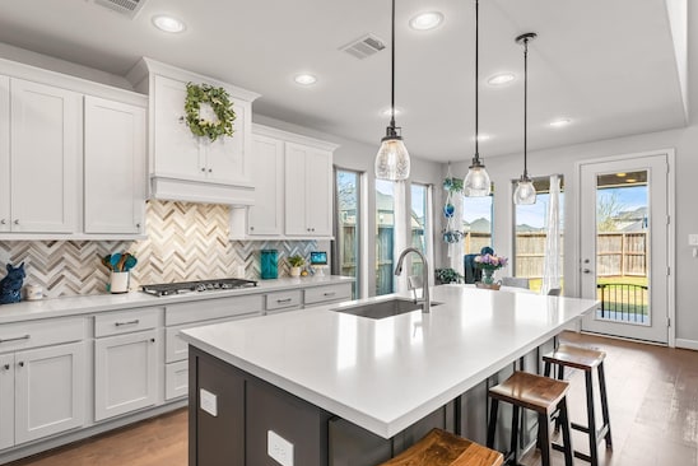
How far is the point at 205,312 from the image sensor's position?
306 centimetres

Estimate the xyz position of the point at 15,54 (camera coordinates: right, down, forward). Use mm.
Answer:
(-2380, -1276, 2650)

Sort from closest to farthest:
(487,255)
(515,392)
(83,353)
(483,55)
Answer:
(515,392) → (83,353) → (483,55) → (487,255)

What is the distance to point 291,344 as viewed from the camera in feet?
5.18

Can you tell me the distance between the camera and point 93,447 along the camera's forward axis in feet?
7.96

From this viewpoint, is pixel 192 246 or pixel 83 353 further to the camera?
pixel 192 246

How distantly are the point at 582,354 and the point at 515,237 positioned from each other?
398 centimetres

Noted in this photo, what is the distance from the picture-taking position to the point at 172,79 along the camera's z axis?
3.00 meters

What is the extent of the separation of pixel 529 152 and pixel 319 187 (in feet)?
12.1

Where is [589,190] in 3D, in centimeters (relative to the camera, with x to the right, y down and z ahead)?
(334, -59, 564)

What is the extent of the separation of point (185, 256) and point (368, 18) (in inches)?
98.8

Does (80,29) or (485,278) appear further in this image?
(485,278)

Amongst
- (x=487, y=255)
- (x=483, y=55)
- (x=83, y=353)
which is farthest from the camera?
(x=487, y=255)

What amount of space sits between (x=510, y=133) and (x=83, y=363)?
16.9 ft

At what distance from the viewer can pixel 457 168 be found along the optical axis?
6969 millimetres

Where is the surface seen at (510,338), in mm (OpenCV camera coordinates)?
(705, 465, 1742)

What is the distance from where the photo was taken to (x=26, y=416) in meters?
2.20

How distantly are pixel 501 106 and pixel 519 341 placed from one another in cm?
311

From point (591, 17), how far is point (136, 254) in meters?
3.66

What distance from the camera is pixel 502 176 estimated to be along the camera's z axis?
6483mm

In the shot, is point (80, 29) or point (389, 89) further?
point (389, 89)

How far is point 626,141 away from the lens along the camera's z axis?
5.40 meters

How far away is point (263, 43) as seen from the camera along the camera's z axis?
2.71 m
